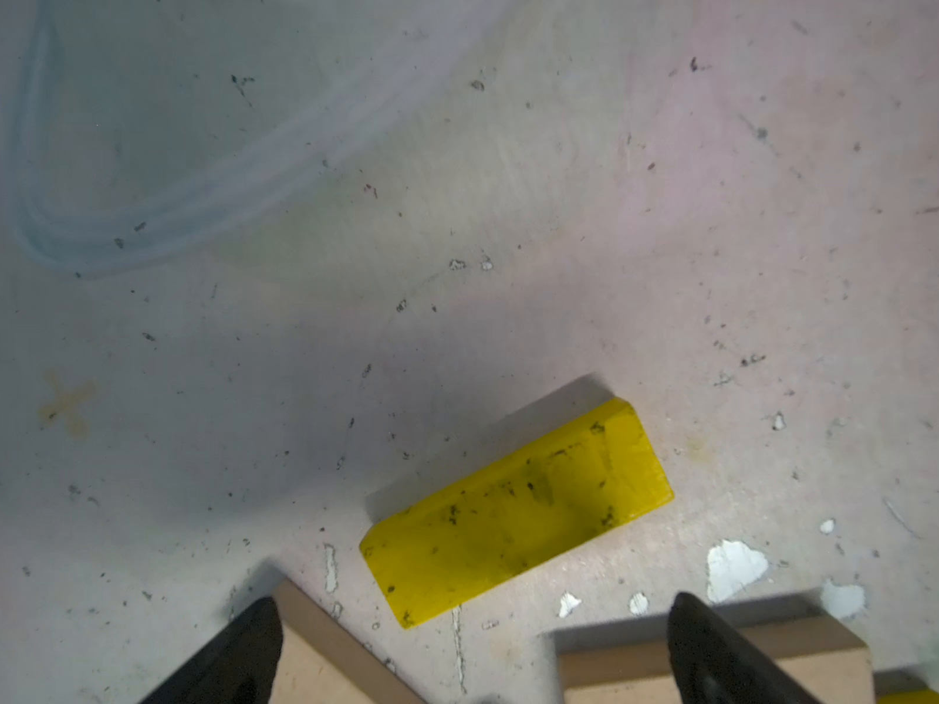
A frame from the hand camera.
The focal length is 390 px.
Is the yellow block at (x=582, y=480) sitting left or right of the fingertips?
Right.

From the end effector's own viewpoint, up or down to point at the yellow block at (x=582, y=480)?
Up.

